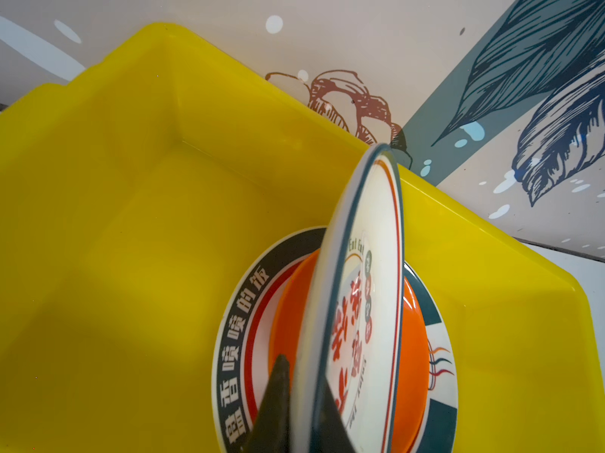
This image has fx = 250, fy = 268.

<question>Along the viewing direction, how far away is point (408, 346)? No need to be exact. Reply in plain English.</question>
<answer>It's about 21 cm away.</answer>
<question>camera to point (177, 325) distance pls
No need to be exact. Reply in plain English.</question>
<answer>Point (177, 325) sits about 18 cm away.</answer>
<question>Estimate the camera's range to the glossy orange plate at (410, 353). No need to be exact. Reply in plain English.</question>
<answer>The camera is 21 cm from the glossy orange plate at (410, 353).</answer>
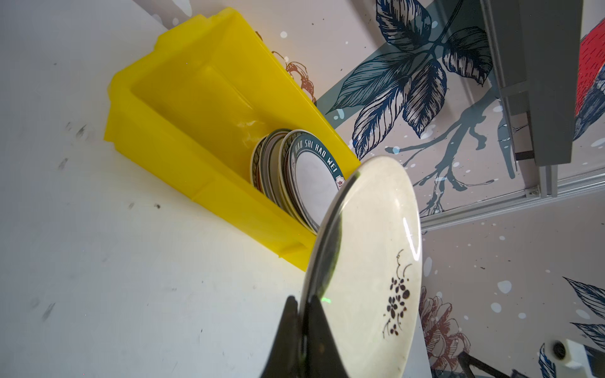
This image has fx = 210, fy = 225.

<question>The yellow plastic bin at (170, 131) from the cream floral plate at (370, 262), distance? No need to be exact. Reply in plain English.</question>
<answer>I'd say 19 cm.</answer>
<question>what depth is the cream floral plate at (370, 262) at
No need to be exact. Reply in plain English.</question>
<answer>About 15 cm from the camera.</answer>
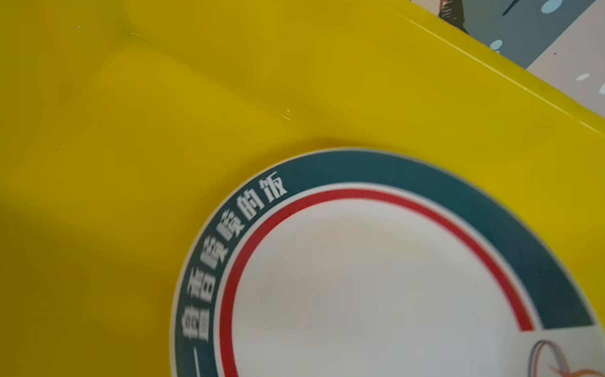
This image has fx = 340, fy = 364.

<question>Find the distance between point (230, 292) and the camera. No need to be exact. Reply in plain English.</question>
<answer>About 17 cm from the camera.</answer>
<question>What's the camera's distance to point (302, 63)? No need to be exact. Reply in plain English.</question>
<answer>Approximately 20 cm.</answer>
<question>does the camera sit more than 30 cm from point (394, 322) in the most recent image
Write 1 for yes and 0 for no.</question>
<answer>0</answer>
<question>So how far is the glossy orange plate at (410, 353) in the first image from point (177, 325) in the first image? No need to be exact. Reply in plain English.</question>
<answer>roughly 18 cm</answer>
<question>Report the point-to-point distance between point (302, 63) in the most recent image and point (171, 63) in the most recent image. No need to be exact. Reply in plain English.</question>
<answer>~9 cm</answer>
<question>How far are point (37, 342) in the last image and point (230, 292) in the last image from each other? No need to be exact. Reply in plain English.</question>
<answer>roughly 9 cm</answer>
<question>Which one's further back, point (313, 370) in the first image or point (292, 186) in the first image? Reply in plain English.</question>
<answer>Point (292, 186) in the first image is the farther one.</answer>
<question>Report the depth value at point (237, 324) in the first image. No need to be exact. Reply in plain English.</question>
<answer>Depth: 15 cm.</answer>
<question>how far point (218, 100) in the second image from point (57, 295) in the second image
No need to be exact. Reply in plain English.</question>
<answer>Close to 29 cm.</answer>
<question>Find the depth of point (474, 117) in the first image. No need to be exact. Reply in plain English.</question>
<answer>22 cm, roughly.</answer>
